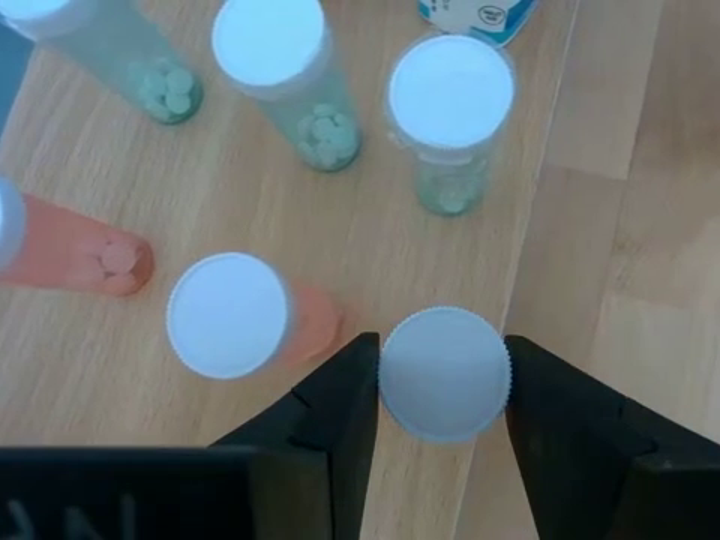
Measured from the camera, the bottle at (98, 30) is 4.9 in away.
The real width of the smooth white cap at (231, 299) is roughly 1.0 in.
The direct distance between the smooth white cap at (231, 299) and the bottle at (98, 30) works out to 3.4 in.
